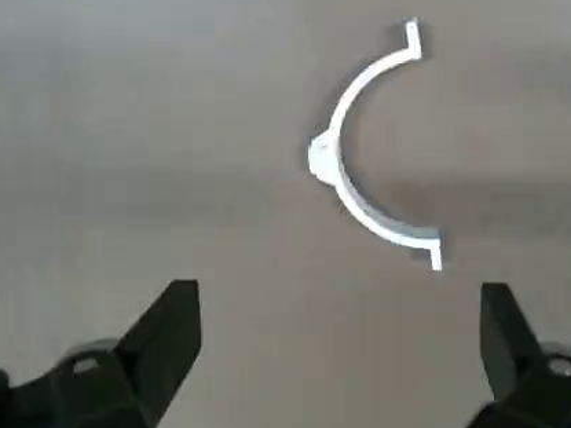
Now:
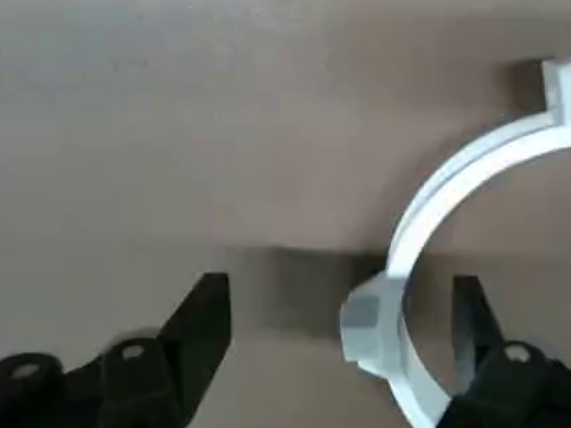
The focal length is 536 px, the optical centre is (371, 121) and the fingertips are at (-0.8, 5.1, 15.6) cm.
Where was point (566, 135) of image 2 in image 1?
[411, 54]
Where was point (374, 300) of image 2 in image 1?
[325, 146]
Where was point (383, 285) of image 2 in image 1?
[326, 132]
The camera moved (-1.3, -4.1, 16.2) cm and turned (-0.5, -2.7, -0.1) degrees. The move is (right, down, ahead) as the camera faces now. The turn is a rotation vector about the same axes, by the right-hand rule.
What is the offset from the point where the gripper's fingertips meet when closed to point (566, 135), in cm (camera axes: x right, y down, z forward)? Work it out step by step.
In image 1: (411, 54)
Lens distortion: small
Without the rotation = (411, 54) rotated by (0.5, 2.7, 0.1) degrees = (437, 49)
Shift in x = 437 − 566 = -129 px
Pixels from centre = 437 − 371 = 66 px
Depth = (focal length × move right − pixels from centre × move ahead) / shift = (536 × (-1.3) − 66 × 16.2) / (-129) = (-696.8 − 1069.2) / (-129) = -1766 / (-129) = 13.7 cm
Right of the camera = (x − centre x) × depth / focal length = (566 − 371) × 13.7 / 536 = 5.0 cm
Down from the camera = (y − centre y) × depth / focal length = (135 − 121) × 13.7 / 536 = 0.4 cm
Offset = (right, down, depth) − fingertips = (5.0, 0.4, 13.7) − (-0.8, 5.1, 15.6) = (5.8, -4.7, -1.9) cm
Between the fingers? no
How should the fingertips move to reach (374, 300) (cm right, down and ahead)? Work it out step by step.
In image 1: (325, 146)
Lens distortion: small
Without the rotation = (325, 146) rotated by (0.5, 2.7, 0.1) degrees = (350, 141)
Shift in y = 141 − 300 = -159 px
Pixels from centre = 141 − 121 = 20 px
Depth = (focal length × move down − pixels from centre × move ahead) / shift = (536 × (-4.1) − 20 × 16.2) / (-159) = (-2197.6 − 324) / (-159) = -2521.6 / (-159) = 15.9 cm
Right of the camera = (x − centre x) × depth / focal length = (374 − 371) × 15.9 / 536 = 0.1 cm
Down from the camera = (y − centre y) × depth / focal length = (300 − 121) × 15.9 / 536 = 5.3 cm
Offset = (right, down, depth) − fingertips = (0.1, 5.3, 15.9) − (-0.8, 5.1, 15.6) = (0.9, 0.2, 0.3) cm
Between the fingers? yes
